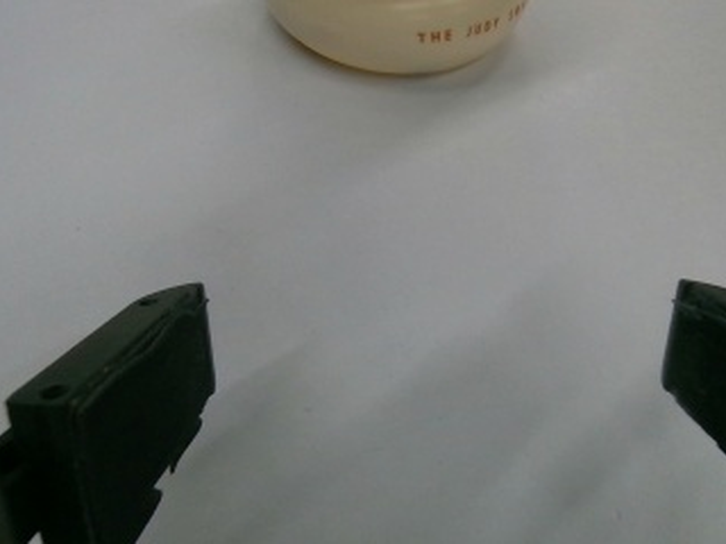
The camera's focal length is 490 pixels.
viewer distance to point (12, 62): 181mm.
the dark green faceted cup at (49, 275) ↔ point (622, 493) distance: Can't see any dark green faceted cup.
cup position in the image: (404, 30)
